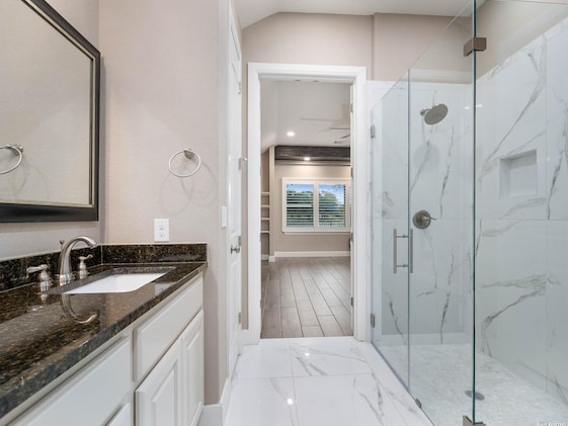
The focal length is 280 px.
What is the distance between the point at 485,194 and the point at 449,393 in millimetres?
1349

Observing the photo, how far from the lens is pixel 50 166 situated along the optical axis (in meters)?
1.32

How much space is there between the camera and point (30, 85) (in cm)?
123

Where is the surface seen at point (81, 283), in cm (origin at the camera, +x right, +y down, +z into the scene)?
(-84, 29, 122)

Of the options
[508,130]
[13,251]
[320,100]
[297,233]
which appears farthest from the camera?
[297,233]

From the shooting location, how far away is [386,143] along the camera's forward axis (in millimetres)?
2378

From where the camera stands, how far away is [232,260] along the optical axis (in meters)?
2.08

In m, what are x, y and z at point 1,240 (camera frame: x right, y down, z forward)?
(-1.03, 0.10, 1.10)

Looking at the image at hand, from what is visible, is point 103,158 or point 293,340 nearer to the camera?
point 103,158

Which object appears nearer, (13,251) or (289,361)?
(13,251)

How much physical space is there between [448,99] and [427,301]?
140cm

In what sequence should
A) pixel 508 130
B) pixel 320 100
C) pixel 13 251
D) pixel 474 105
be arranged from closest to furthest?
pixel 13 251 → pixel 474 105 → pixel 508 130 → pixel 320 100

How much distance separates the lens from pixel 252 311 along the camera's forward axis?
101 inches

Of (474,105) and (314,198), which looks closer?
(474,105)

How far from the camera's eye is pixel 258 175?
2605mm

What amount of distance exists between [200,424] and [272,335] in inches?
47.7

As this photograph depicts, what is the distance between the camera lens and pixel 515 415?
149 centimetres

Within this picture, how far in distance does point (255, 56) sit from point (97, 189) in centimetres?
177

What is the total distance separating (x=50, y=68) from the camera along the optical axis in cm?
132

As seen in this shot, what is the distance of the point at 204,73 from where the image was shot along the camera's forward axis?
1642mm

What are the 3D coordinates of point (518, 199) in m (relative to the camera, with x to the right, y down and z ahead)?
(1.59, -0.09, 1.81)

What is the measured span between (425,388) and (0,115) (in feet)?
8.24

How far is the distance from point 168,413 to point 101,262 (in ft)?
3.00
